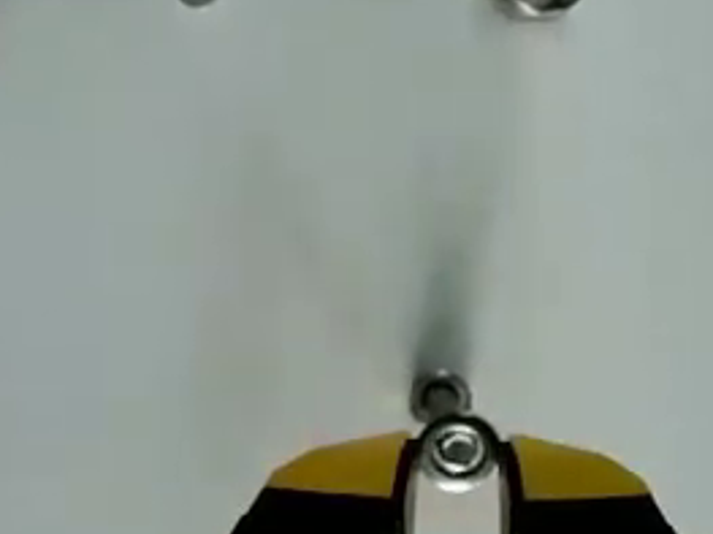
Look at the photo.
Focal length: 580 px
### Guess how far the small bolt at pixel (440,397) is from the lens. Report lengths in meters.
0.174 meters.

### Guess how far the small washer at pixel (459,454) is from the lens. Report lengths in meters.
0.123 meters.

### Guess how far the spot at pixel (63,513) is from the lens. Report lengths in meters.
0.192 meters.

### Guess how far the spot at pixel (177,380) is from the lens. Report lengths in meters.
0.189 meters.

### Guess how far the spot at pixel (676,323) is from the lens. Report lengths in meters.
0.178 meters.

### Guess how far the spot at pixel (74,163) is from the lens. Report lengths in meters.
0.193 meters.

